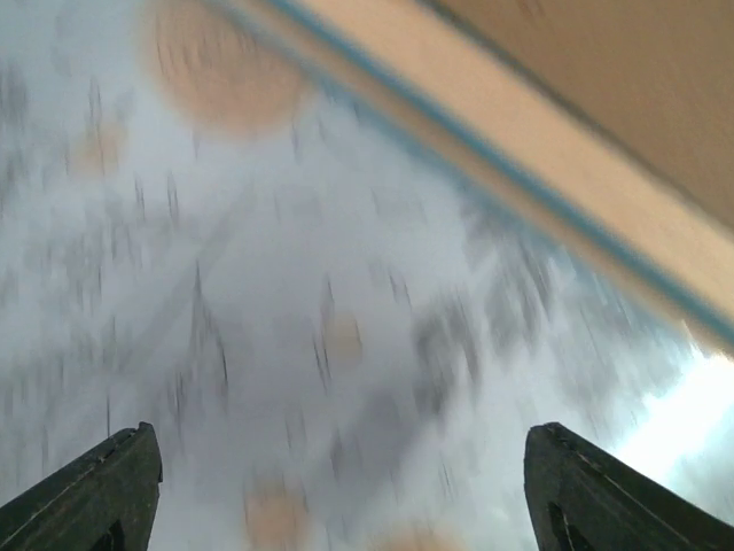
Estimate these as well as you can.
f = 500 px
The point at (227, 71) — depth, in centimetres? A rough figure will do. 12
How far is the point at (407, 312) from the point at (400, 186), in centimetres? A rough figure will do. 3
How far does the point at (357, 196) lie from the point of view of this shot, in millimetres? 122
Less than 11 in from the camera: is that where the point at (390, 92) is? yes
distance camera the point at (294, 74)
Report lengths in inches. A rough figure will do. 5
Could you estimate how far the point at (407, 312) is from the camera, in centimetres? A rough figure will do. 12
